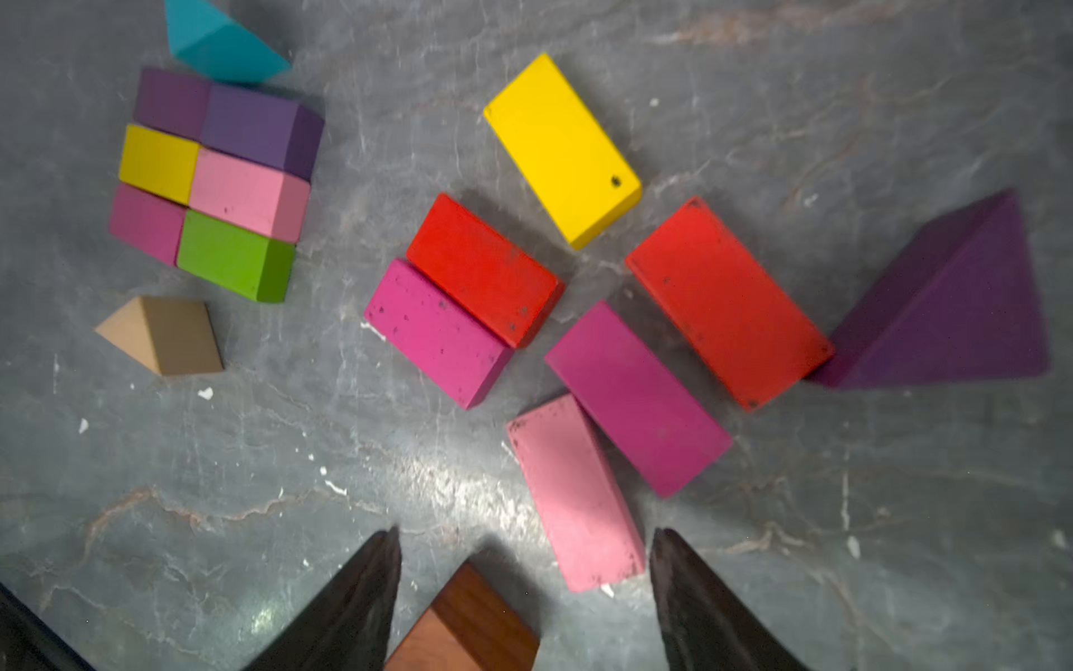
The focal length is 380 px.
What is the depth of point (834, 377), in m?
0.102
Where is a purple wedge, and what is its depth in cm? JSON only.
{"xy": [952, 313], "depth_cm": 9.1}
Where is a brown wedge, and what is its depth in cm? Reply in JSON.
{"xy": [464, 628], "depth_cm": 13.6}
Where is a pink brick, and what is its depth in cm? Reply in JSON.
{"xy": [574, 494], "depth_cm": 13.4}
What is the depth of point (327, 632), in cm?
6.3
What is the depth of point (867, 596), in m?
0.119
